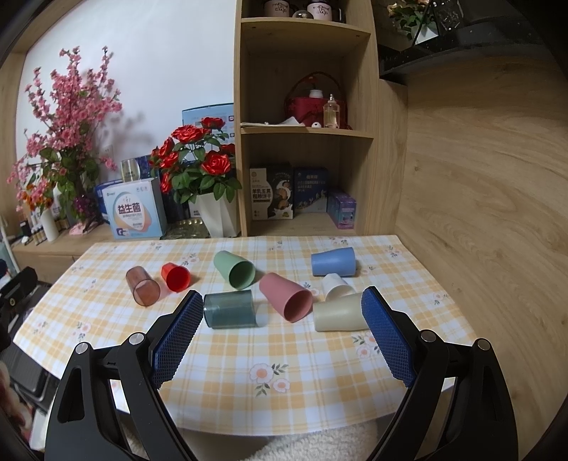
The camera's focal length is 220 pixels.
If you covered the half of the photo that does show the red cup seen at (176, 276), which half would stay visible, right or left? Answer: right
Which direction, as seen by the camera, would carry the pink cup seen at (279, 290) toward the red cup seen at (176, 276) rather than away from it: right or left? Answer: left
